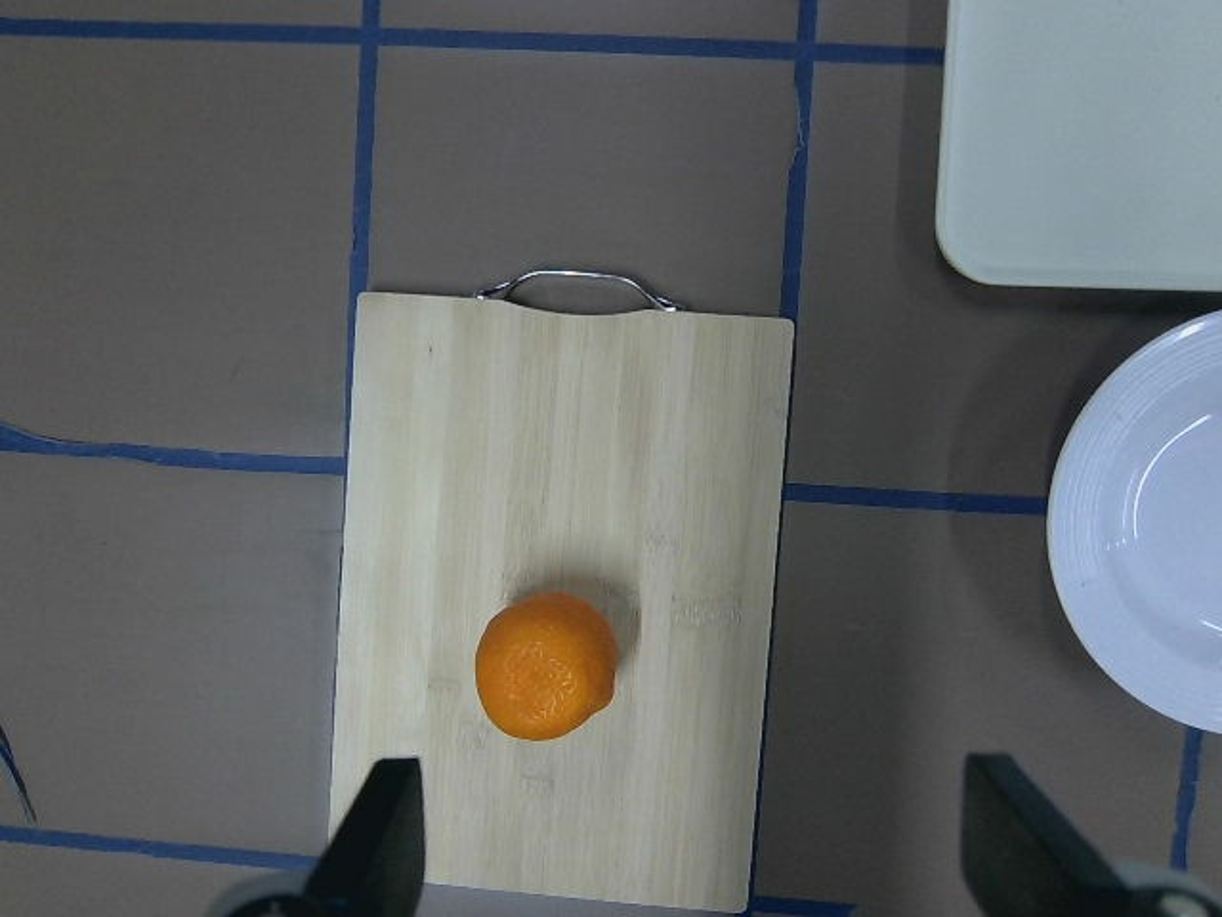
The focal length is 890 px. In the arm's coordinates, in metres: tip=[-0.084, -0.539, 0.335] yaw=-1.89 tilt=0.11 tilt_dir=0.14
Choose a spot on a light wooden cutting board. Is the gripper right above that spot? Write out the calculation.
Light wooden cutting board: at (596, 457)
Spot straight below the gripper: (673, 556)
Offset right in the picture ≈ -0.042 m
Offset up in the picture ≈ 0.056 m
Picture right, in the arm's axes = (cos(yaw), sin(yaw)) = (cos(-1.89), sin(-1.89)) = (-0.314, -0.949)
Picture up, in the arm's axes = (-sin(yaw), cos(yaw)) = (0.949, -0.314)
Move = offset right × picture right + offset up × picture up = -0.042 × (-0.314, -0.949) + 0.056 × (0.949, -0.314) = (0.066, 0.022) m
Goal = tip + move = (-0.084, -0.539) + (0.066, 0.022) = (-0.018, -0.517) m
Length of the move = √(0.066² + 0.022²) = 0.070 m
Lined up (within 0.02 m)? 0.070 ≥ 0.02, so no
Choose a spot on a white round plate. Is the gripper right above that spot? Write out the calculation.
White round plate: at (1135, 505)
Spot straight below the gripper: (673, 556)
Offset right in the picture ≈ 0.246 m
Offset up in the picture ≈ 0.024 m
Picture right, in the arm's axes = (cos(yaw), sin(yaw)) = (cos(-1.89), sin(-1.89)) = (-0.314, -0.949)
Picture up, in the arm's axes = (-sin(yaw), cos(yaw)) = (0.949, -0.314)
Move = offset right × picture right + offset up × picture up = 0.246 × (-0.314, -0.949) + 0.024 × (0.949, -0.314) = (-0.054, -0.241) m
Goal = tip + move = (-0.084, -0.539) + (-0.054, -0.241) = (-0.138, -0.780) m
Length of the move = √((-0.054)² + (-0.241)²) = 0.247 m
Lined up (within 0.02 m)? 0.247 ≥ 0.02, so no
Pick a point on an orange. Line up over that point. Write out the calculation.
Orange: at (545, 654)
Spot straight below the gripper: (673, 556)
Offset right in the picture ≈ -0.063 m
Offset up in the picture ≈ -0.038 m
Picture right, in the arm's axes = (cos(yaw), sin(yaw)) = (cos(-1.89), sin(-1.89)) = (-0.314, -0.949)
Picture up, in the arm's axes = (-sin(yaw), cos(yaw)) = (0.949, -0.314)
Move = offset right × picture right + offset up × picture up = -0.063 × (-0.314, -0.949) + (-0.038) × (0.949, -0.314) = (-0.016, 0.072) m
Goal = tip + move = (-0.084, -0.539) + (-0.016, 0.072) = (-0.100, -0.467) m
Length of the move = √((-0.016)² + 0.072²) = 0.074 m
Lined up before moving (within 0.02 m)? 0.074 ≥ 0.02, so no
